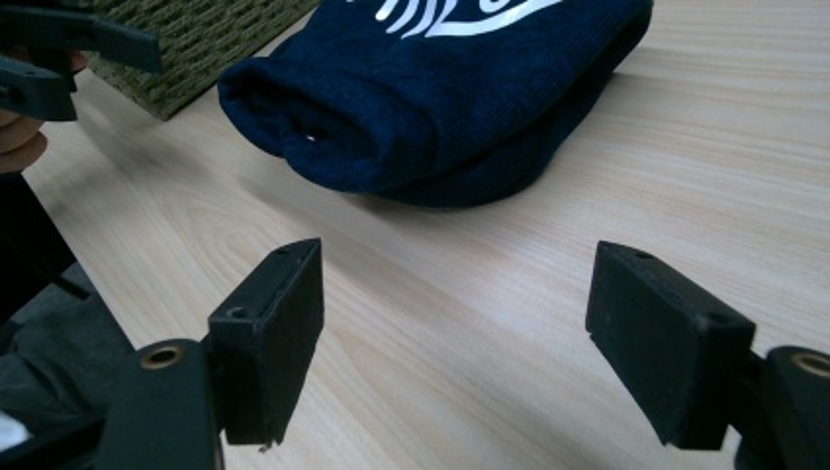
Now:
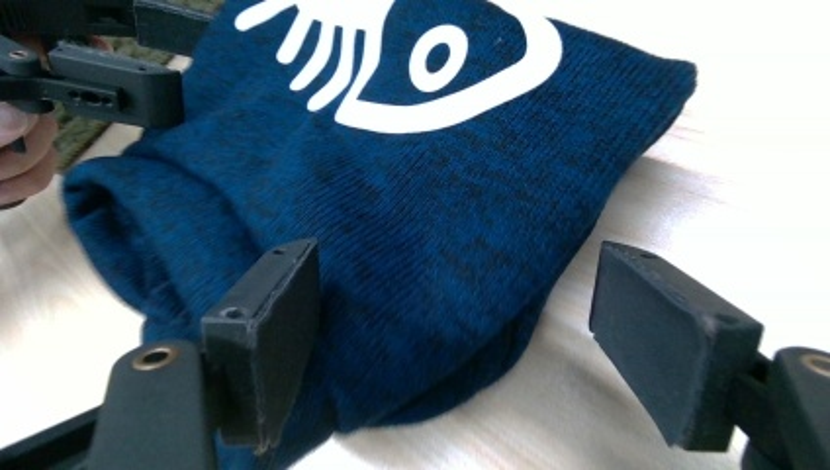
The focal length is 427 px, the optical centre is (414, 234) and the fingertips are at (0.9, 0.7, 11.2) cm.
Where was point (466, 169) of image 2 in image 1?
[516, 42]
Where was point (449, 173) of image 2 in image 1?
[505, 46]
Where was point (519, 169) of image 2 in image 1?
[550, 34]
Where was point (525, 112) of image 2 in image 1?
[554, 12]
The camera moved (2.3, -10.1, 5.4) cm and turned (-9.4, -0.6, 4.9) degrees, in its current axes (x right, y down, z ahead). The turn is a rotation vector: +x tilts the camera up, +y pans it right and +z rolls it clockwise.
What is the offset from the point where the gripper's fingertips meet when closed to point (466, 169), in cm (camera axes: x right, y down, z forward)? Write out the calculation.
Same point in image 1: (516, 42)
Lens distortion: small
Without the rotation = (516, 42) rotated by (9.4, 0.6, -4.9) degrees = (509, -60)
Parallax in y = -60 - 169 = -229 px
Pixels from centre = -60 - 234 = -294 px
Depth = (focal length * move down - pixels from centre * move ahead) / parallax = (427 * (-10.1) - (-294) * 5.4) / (-229) = (-4312.7 - (-1587.6)) / (-229) = -2725.1 / (-229) = 11.9 cm
Right of the camera = (x - centre x) * depth / focal length = (466 - 414) * 11.9 / 427 = 1.4 cm
Down from the camera = (y - centre y) * depth / focal length = (169 - 234) * 11.9 / 427 = -1.8 cm
From the fingertips = (right, down, depth) - fingertips = (1.4, -1.8, 11.9) - (0.9, 0.7, 11.2) = (0.5, -2.5, 0.7) cm
Between the fingers? no
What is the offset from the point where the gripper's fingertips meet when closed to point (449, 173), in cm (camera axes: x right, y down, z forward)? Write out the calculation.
Same point in image 1: (505, 46)
Lens distortion: small
Without the rotation = (505, 46) rotated by (9.4, 0.6, -4.9) degrees = (497, -54)
Parallax in y = -54 - 173 = -227 px
Pixels from centre = -54 - 234 = -288 px
Depth = (focal length * move down - pixels from centre * move ahead) / parallax = (427 * (-10.1) - (-288) * 5.4) / (-227) = (-4312.7 - (-1555.2)) / (-227) = -2757.5 / (-227) = 12.1 cm
Right of the camera = (x - centre x) * depth / focal length = (449 - 414) * 12.1 / 427 = 1.0 cm
Down from the camera = (y - centre y) * depth / focal length = (173 - 234) * 12.1 / 427 = -1.7 cm
From the fingertips = (right, down, depth) - fingertips = (1.0, -1.7, 12.1) - (0.9, 0.7, 11.2) = (0.1, -2.4, 0.9) cm
Between the fingers? no
